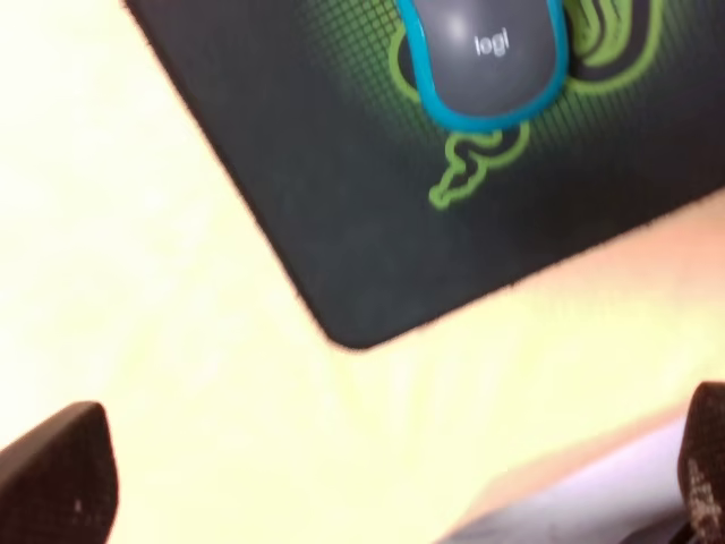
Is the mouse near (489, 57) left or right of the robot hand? right
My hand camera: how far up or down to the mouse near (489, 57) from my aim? up: 5.3 centimetres
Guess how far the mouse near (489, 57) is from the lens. approx. 23.1 centimetres
